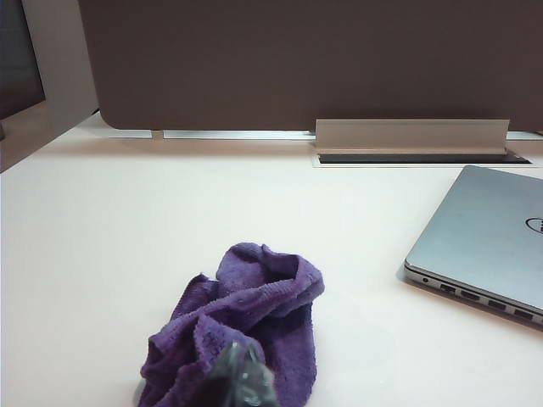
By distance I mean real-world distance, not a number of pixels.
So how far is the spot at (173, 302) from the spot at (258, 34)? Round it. I get 0.53 m.
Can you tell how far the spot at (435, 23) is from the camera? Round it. I'd say 0.69 m.
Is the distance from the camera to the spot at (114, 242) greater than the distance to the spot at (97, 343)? yes
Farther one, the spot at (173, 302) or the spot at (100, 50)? That would be the spot at (100, 50).
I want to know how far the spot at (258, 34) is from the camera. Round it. It's roughly 0.70 m from the lens.
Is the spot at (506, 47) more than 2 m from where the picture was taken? no
